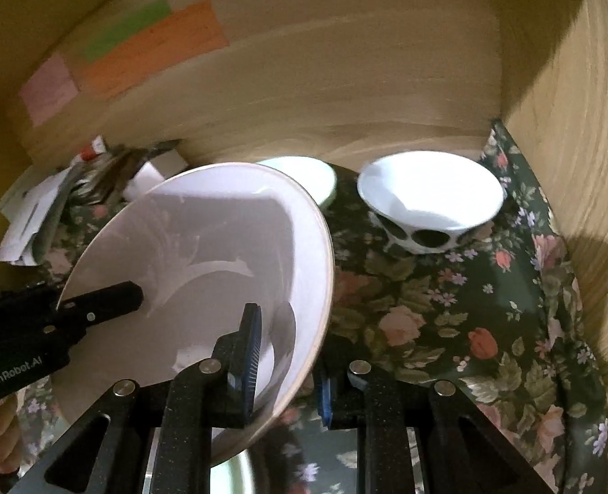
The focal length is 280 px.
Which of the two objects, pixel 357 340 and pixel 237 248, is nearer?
pixel 237 248

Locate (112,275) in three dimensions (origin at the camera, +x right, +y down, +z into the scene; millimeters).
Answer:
(-118, 18, 143)

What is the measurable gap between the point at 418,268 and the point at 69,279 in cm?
26.8

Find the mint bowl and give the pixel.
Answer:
(306, 176)

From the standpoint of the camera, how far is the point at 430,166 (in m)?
0.29

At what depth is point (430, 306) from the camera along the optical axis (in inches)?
8.24

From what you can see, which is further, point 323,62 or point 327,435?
point 323,62

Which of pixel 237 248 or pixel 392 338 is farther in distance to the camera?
pixel 392 338

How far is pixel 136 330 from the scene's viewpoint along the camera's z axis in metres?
0.14

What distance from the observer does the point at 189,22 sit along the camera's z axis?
21.5cm

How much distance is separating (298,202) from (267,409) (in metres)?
0.08

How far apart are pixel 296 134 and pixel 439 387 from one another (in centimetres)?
31.8

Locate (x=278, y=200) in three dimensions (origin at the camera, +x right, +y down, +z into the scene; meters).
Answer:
(-0.011, -0.021, 0.125)

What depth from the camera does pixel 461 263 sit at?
0.23 m

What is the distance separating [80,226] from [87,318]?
0.24 metres

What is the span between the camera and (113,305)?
130 millimetres

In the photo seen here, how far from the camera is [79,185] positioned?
27.0 cm

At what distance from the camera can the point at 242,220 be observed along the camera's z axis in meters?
0.14
